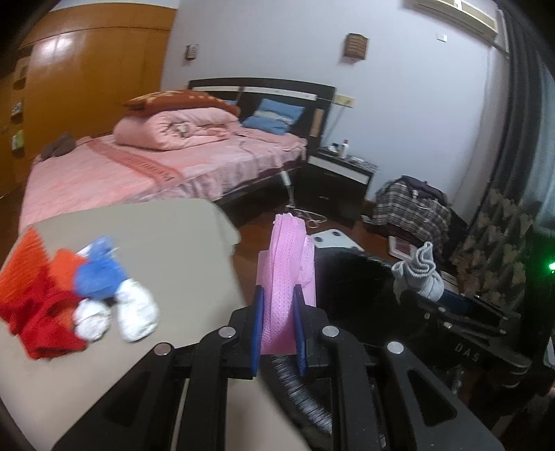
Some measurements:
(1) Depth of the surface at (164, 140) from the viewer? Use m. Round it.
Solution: roughly 0.90 m
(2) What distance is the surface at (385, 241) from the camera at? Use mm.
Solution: roughly 1473 mm
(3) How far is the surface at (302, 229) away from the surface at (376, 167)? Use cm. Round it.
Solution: roughly 167 cm
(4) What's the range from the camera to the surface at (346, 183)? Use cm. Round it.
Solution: roughly 139 cm
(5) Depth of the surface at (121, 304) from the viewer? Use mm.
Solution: roughly 196 mm
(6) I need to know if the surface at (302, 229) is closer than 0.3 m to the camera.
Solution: yes
